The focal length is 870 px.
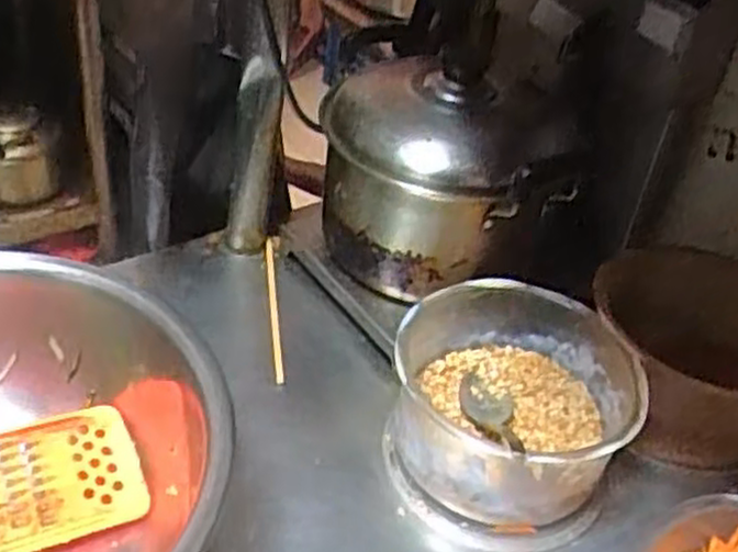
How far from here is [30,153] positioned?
1.785 m

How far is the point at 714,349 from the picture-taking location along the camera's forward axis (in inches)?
33.61

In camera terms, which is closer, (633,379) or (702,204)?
(633,379)

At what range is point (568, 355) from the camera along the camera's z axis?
0.681 metres

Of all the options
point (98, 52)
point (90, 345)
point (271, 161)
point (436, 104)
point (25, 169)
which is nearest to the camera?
point (90, 345)

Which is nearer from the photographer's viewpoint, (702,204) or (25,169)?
(702,204)

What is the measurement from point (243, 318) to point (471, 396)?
211 mm

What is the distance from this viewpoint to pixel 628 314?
83.7cm

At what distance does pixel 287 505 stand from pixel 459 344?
196 mm

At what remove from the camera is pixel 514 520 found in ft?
1.980

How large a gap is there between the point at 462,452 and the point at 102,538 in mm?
244

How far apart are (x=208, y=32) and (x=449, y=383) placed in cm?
36.7

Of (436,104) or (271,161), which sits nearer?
(436,104)

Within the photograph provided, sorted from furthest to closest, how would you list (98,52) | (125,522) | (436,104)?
(98,52) → (436,104) → (125,522)

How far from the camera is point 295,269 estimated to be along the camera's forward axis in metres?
0.820

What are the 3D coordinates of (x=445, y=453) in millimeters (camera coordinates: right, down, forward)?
(52, 120, 585)

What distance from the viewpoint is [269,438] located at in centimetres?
64.3

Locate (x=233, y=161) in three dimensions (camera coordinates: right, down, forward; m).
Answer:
(-0.126, -0.106, 0.803)

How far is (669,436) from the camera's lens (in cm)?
64.4

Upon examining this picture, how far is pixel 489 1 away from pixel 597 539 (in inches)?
20.15

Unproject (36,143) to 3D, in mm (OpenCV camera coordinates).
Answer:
(-682, -273, 1779)

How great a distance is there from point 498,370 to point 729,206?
0.257 meters

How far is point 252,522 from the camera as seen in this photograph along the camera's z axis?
1.936 ft
